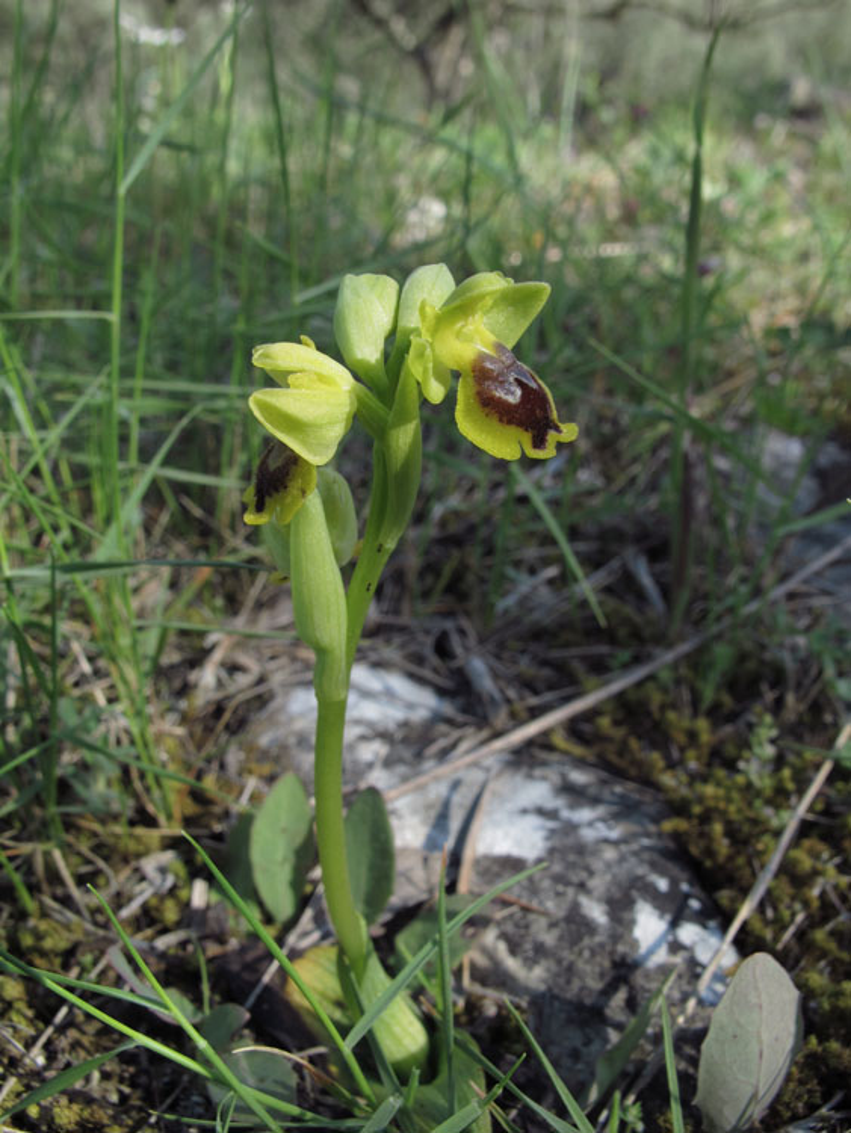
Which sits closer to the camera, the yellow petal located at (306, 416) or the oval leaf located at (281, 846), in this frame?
the yellow petal
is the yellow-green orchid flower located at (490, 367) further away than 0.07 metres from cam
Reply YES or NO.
YES
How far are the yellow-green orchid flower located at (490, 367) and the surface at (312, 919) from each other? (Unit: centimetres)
11 centimetres
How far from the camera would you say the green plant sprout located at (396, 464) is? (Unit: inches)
7 inches
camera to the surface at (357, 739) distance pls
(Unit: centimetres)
26 centimetres
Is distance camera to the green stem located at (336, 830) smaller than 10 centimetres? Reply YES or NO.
NO
